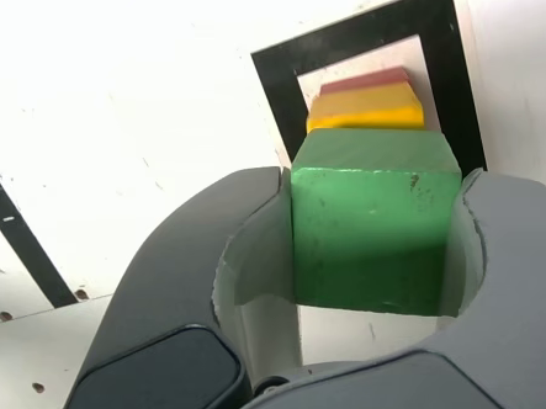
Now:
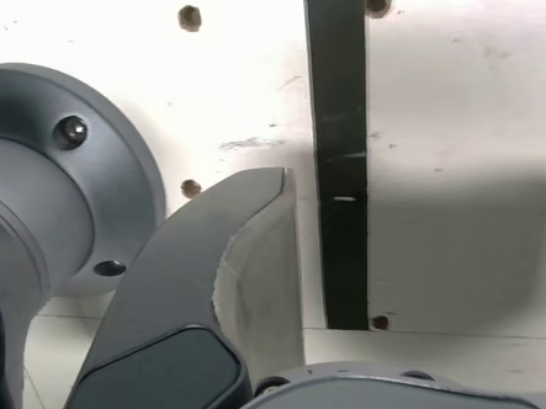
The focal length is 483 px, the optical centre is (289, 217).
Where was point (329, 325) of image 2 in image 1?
[55, 305]
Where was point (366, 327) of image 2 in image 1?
[75, 300]
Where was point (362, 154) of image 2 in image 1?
[1, 188]
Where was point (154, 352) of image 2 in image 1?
on the gripper
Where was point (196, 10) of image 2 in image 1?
out of view
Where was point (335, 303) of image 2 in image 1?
[48, 289]
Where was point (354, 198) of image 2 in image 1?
[13, 217]
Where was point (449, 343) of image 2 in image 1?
hidden
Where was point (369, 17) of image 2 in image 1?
out of view
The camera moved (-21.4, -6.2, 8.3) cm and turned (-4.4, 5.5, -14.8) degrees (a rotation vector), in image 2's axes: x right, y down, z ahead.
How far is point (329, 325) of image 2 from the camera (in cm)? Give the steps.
Same point in image 1: (55, 305)
Lens distortion: small
Corrected for the turn = (55, 305) rotated by (4.4, -5.5, 14.8) degrees = (-14, 200)
Disparity in x = -14 - 329 = -343 px
Pixels from centre = -14 - 289 = -303 px
Depth = (focal length * move right - pixels from centre * move ahead) / disparity = (483 * (-21.4) - (-303) * 8.3) / (-343) = (-10336.2 - (-2514.9)) / (-343) = -7821.3 / (-343) = 22.8 cm
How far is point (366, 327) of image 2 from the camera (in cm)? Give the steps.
Same point in image 1: (75, 300)
Lens distortion: small
Corrected for the turn = (75, 300) rotated by (4.4, -5.5, 14.8) degrees = (9, 200)
Disparity in x = 9 - 366 = -357 px
Pixels from centre = 9 - 289 = -280 px
Depth = (focal length * move right - pixels from centre * move ahead) / disparity = (483 * (-21.4) - (-280) * 8.3) / (-357) = (-10336.2 - (-2324)) / (-357) = -8012.2 / (-357) = 22.4 cm
